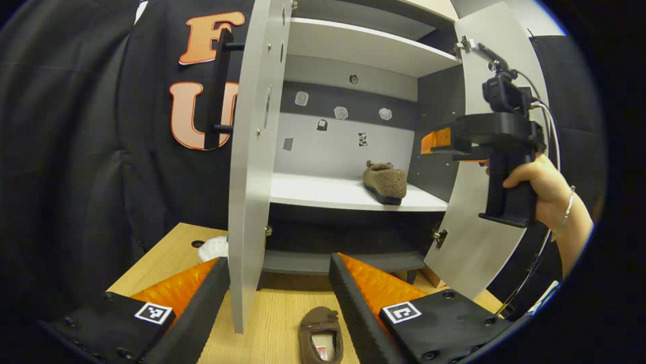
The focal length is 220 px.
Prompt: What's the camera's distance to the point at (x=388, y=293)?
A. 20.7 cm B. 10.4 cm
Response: B.

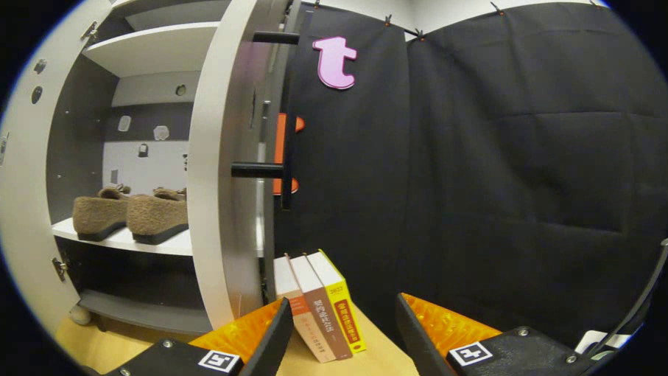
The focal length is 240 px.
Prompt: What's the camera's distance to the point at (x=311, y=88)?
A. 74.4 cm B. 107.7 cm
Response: A.

